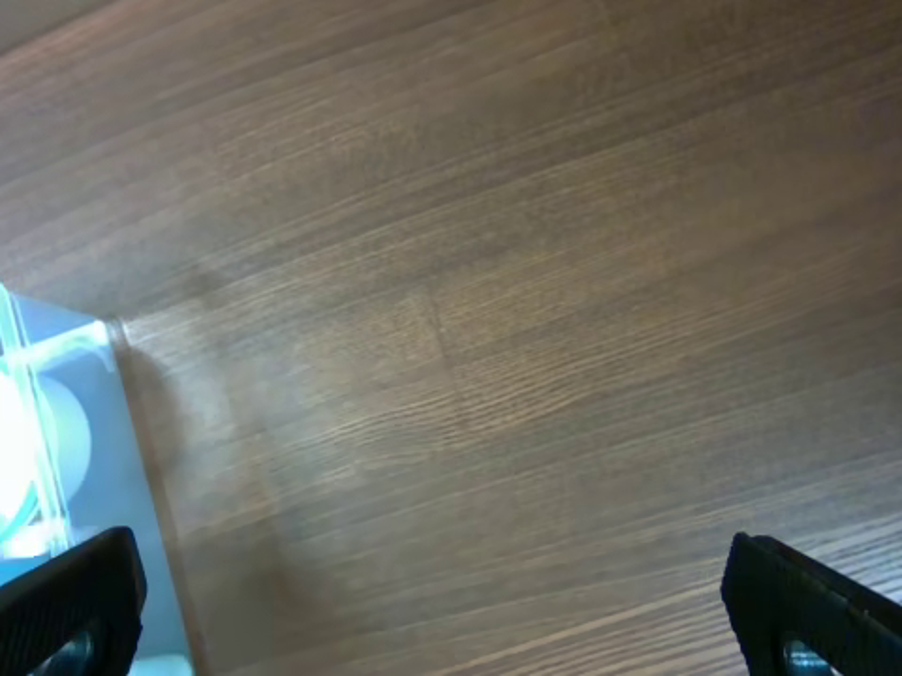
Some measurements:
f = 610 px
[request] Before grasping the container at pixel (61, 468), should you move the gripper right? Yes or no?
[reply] no
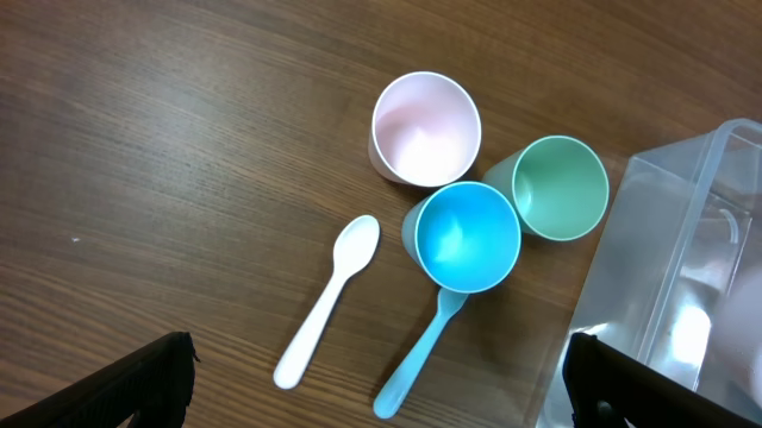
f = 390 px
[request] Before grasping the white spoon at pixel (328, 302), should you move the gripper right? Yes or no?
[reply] no
